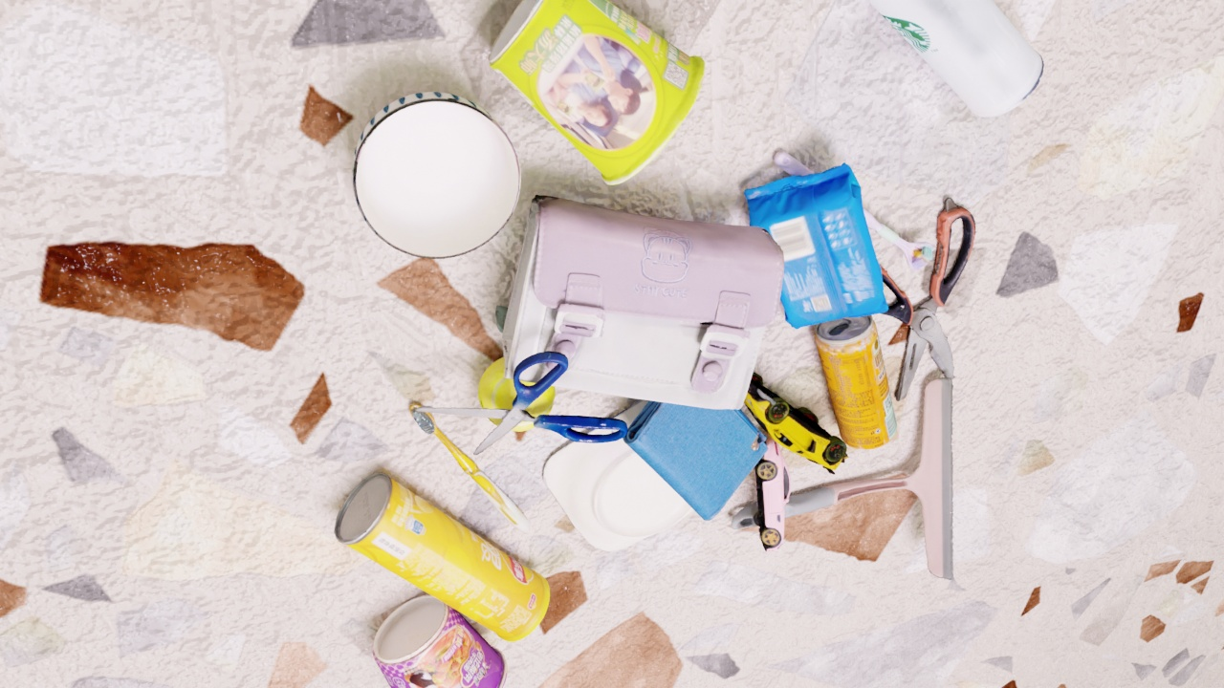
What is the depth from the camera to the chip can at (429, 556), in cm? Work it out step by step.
Edge pixels: (347, 498), (544, 617)
Physical size across the line of sight ≈ 21.3 cm
Size in the image = √((544 − 347)² + (617 − 498)²) = 230 px
Focal length ≈ 880 px
Distance = focal length × physical size ÷ size in the image = 880 × 21.3 ÷ 230 = 81.5 cm
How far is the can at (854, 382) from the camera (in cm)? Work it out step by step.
Edge pixels: (840, 319), (873, 448)
Physical size across the line of sight ≈ 13.2 cm
Size in the image = √((873 − 840)² + (448 − 319)²) = 133 px
Distance = focal length × physical size ÷ size in the image = 880 × 13.2 ÷ 133 = 87.3 cm
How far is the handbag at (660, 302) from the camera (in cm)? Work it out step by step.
Edge pixels: (511, 282), (771, 321)
Physical size across the line of sight ≈ 20.9 cm
Size in the image = √((771 − 511)² + (321 − 282)²) = 263 px
Distance = focal length × physical size ÷ size in the image = 880 × 20.9 ÷ 263 = 69.9 cm
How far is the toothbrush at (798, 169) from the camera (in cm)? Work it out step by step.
Edge pixels: (772, 161), (931, 262)
Physical size across the line of sight ≈ 16.7 cm
Size in the image = √((931 − 772)² + (262 − 161)²) = 188 px
Distance = focal length × physical size ÷ size in the image = 880 × 16.7 ÷ 188 = 78.2 cm
